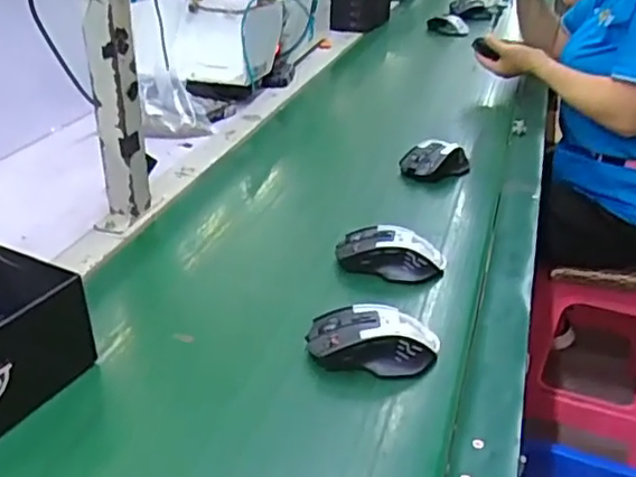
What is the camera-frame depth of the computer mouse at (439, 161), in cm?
95.1
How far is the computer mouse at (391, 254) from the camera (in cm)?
73.6
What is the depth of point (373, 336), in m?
0.58
